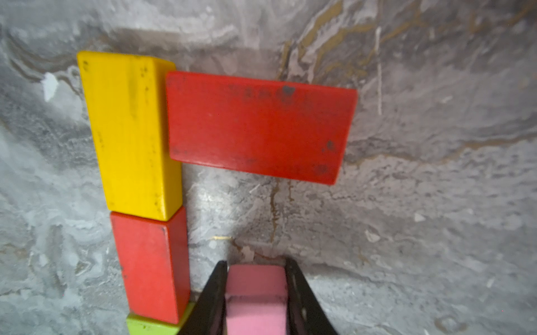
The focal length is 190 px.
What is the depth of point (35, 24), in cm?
7.7
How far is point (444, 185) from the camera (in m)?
0.074
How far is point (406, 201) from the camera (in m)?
0.078
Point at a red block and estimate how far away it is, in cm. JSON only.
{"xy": [263, 127], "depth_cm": 6.2}
